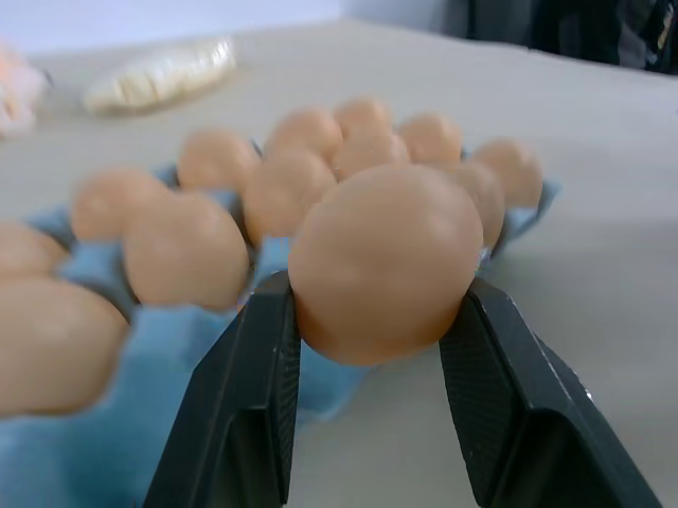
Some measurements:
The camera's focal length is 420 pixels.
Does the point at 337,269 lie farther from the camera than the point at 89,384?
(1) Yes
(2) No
2
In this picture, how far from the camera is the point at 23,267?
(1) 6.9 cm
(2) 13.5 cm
2
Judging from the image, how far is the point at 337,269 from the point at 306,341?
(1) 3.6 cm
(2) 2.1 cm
2
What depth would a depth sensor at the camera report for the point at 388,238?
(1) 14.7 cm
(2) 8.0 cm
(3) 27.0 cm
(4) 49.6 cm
2
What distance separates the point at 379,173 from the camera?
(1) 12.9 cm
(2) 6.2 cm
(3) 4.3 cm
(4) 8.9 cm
4
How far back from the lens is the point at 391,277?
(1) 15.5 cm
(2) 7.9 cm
2
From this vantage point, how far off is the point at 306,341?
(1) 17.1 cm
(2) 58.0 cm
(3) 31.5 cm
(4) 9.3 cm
4
